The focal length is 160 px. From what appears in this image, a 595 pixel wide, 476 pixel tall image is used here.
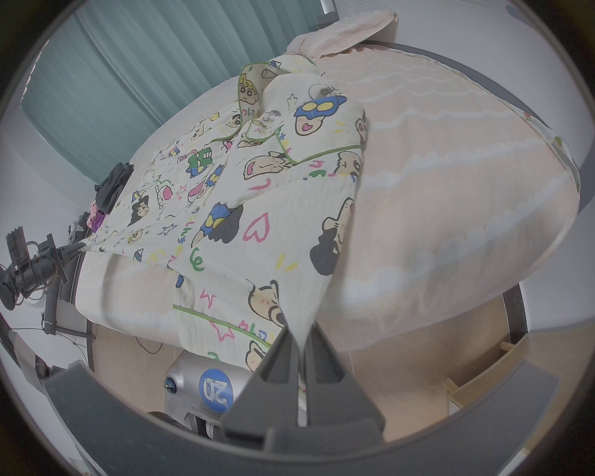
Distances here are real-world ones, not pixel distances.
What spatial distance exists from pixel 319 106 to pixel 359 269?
157 mm

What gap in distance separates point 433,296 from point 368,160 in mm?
123

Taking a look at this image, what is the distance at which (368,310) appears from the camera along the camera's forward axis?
0.297 feet

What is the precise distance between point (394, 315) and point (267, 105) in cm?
30.2

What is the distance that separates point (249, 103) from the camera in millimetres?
198

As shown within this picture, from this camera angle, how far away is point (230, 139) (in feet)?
0.71

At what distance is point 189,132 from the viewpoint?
0.33m

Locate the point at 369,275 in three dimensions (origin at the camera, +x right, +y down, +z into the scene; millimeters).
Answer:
(45, 23, 94)

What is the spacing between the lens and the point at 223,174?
0.526 ft

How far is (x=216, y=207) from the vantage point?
135 millimetres

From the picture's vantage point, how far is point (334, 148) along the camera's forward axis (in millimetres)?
121

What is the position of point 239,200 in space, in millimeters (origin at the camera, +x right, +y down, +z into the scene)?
(-47, -32, 125)

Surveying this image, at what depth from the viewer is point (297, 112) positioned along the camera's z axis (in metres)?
0.14

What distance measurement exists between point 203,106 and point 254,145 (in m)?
0.68

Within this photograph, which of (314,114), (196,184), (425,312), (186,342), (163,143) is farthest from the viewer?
(163,143)

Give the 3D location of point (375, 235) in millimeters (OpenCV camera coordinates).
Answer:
(53, -2, 103)

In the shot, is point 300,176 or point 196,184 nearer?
point 300,176

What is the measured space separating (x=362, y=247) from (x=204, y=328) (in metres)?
0.14

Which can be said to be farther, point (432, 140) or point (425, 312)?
point (432, 140)

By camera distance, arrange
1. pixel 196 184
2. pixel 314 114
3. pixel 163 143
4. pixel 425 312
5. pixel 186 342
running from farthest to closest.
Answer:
pixel 163 143 → pixel 196 184 → pixel 314 114 → pixel 186 342 → pixel 425 312

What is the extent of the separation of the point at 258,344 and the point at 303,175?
0.410ft

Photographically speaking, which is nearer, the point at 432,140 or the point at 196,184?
the point at 432,140

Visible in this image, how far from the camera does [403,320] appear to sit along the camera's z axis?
89mm
